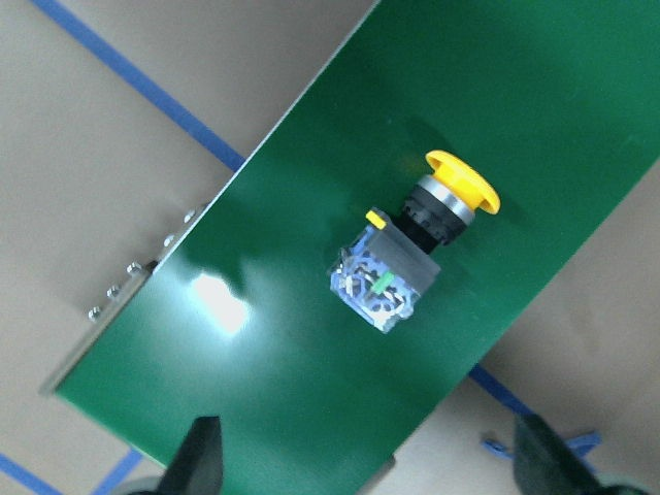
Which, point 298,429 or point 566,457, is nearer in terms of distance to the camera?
point 566,457

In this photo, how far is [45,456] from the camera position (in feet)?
0.987

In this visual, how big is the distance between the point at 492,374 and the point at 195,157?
0.782ft

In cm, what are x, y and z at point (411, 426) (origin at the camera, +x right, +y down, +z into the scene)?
(3.9, 9.1, 24.3)

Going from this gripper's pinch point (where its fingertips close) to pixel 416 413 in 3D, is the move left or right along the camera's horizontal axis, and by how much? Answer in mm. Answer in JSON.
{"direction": "right", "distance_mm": 30}

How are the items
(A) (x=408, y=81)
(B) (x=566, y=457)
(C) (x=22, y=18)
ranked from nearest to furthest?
(B) (x=566, y=457) < (A) (x=408, y=81) < (C) (x=22, y=18)

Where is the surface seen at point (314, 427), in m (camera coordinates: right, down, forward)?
(-0.010, 0.090, 0.238)

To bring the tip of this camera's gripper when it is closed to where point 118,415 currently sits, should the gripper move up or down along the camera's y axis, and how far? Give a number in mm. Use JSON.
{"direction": "down", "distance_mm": 22}

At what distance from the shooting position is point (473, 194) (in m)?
0.207

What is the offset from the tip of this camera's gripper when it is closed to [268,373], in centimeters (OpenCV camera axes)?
(-4.4, 0.3, 7.1)

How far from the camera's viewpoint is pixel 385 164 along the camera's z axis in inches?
8.70

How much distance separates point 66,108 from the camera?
27.0cm

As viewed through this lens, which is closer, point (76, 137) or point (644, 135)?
point (644, 135)

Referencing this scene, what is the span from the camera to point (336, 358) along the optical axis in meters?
0.234

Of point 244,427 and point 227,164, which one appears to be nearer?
point 244,427

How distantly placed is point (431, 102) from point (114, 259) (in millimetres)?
202

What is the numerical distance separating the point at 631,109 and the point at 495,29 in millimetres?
77

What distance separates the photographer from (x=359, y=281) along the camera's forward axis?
207 mm

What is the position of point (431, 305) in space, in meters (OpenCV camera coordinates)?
(0.048, 0.029, 0.234)

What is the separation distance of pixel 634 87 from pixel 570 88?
3.2cm

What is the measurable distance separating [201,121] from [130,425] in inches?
6.62

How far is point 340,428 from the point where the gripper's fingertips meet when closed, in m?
0.086

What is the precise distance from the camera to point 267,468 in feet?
0.787

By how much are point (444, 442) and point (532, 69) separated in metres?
0.243

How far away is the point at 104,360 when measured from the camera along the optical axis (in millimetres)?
223

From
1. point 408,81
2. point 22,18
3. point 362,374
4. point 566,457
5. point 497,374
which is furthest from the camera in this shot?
point 497,374

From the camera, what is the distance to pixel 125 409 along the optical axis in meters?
0.228
